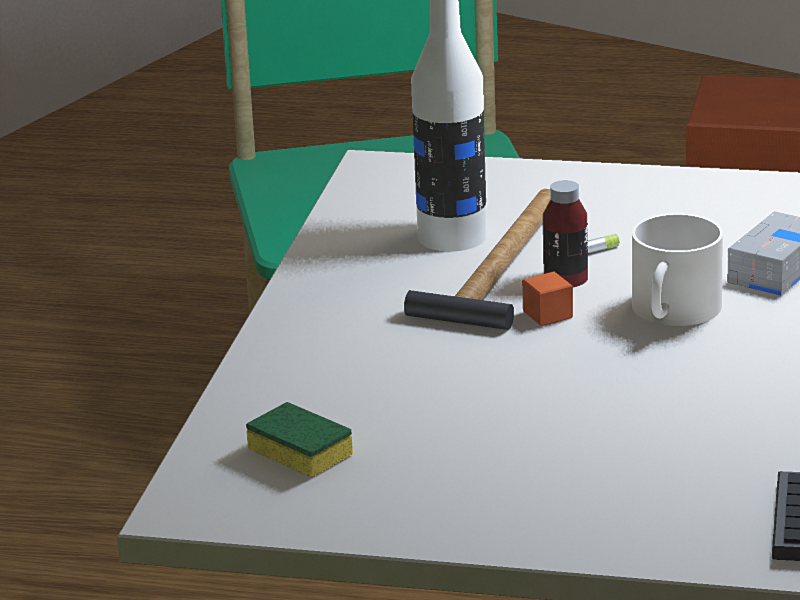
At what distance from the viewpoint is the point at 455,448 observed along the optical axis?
7.877 ft

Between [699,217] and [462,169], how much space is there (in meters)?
0.267

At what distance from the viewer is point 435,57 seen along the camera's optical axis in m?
2.699

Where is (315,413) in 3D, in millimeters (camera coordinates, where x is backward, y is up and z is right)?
(-2472, -109, -81)

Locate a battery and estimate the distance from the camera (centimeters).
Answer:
(603, 243), 276.0 centimeters

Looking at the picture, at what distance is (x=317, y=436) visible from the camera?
2375 mm

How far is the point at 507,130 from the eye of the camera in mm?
5220

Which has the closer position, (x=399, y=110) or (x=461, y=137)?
(x=461, y=137)

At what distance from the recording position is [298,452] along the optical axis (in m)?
2.363

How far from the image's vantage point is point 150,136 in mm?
5268

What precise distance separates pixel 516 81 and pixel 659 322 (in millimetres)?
2889

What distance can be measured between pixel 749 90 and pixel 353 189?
1434mm

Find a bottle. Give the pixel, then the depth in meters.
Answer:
(566, 234), 2.663 meters

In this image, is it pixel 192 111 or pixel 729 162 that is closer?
pixel 729 162

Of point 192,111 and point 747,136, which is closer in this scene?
point 747,136

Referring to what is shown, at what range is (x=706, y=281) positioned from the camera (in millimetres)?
2590

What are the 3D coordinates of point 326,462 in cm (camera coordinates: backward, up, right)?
(-237.0, -14.9, -6.8)

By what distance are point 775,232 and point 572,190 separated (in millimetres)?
224

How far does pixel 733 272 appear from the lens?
105.39 inches
